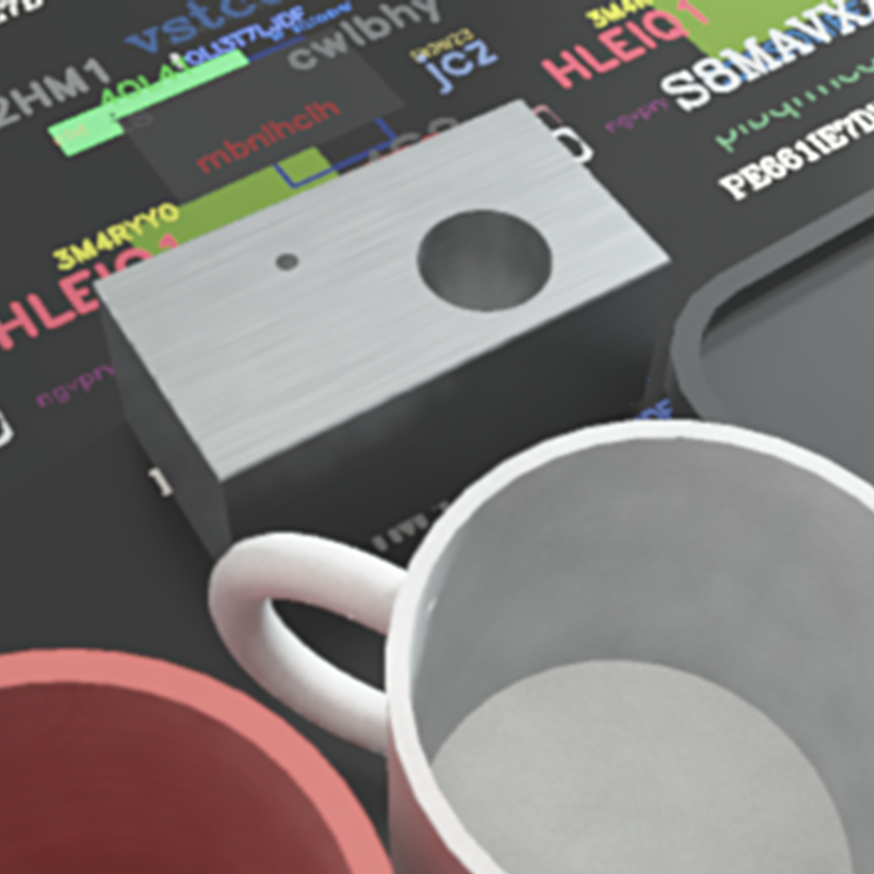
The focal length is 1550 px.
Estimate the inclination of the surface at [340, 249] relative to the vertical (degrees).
90°
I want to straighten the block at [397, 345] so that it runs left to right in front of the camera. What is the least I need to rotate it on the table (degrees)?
32°
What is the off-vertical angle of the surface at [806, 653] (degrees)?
0°
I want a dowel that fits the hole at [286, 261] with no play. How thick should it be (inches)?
0.2 in
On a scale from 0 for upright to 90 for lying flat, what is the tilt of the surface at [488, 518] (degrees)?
0°
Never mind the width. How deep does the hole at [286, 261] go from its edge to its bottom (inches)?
0.2 in
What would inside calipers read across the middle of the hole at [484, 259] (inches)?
1.1 in
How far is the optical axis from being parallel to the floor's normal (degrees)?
35°
